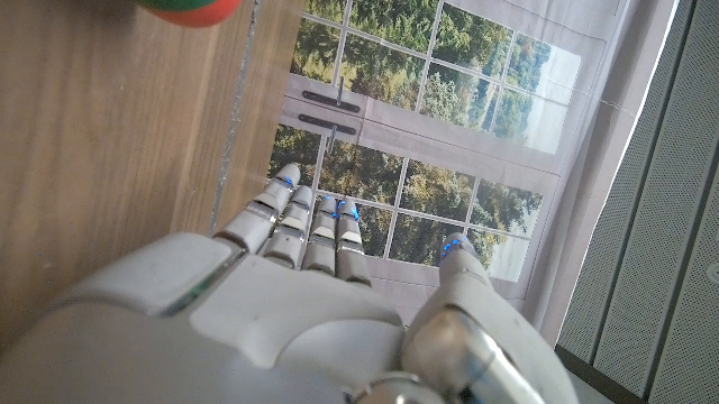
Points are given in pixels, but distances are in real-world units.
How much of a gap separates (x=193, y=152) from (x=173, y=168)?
0.095 ft

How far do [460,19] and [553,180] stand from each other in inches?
17.46

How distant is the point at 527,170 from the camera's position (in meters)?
0.651

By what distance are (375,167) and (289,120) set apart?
209 millimetres

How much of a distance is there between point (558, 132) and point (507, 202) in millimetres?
212

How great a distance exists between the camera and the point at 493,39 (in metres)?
0.591

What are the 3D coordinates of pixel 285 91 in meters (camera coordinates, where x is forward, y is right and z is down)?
(0.525, -0.163, -0.231)

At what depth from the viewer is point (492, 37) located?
1.934 ft

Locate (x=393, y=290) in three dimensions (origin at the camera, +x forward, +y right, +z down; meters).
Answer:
(0.628, 0.075, 0.183)

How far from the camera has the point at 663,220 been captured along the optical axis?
1048 millimetres

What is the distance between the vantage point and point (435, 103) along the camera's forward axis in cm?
58.7

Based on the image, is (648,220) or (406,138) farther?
(648,220)

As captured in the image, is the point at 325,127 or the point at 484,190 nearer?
the point at 325,127

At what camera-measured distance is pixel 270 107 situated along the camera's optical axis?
1.397 ft

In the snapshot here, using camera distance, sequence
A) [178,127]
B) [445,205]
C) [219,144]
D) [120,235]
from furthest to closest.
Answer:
[445,205] → [219,144] → [178,127] → [120,235]

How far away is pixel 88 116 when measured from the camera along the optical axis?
0.362 feet

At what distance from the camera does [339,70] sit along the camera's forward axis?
0.541 meters

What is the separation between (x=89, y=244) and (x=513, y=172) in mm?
746

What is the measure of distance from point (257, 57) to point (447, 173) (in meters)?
0.463

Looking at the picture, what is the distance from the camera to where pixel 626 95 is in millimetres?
646

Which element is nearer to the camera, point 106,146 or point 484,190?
point 106,146

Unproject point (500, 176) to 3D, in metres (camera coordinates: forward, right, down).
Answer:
(0.642, 0.349, -0.081)

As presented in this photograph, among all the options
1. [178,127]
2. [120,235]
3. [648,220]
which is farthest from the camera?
[648,220]
